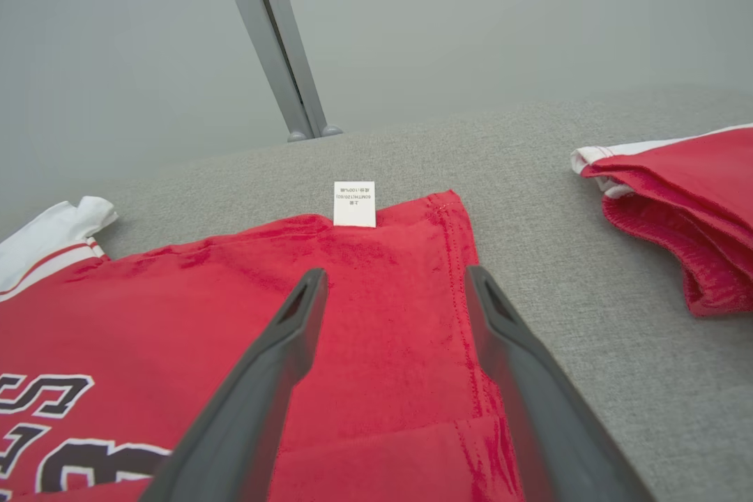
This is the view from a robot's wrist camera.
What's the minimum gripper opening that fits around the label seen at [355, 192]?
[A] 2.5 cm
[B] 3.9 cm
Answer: [A] 2.5 cm
